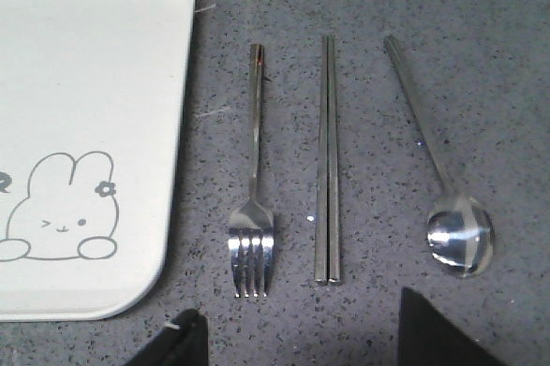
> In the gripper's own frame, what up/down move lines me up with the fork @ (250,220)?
Down 0.9 in
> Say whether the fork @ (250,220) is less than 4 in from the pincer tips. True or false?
False
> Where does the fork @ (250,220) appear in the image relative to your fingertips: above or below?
Above
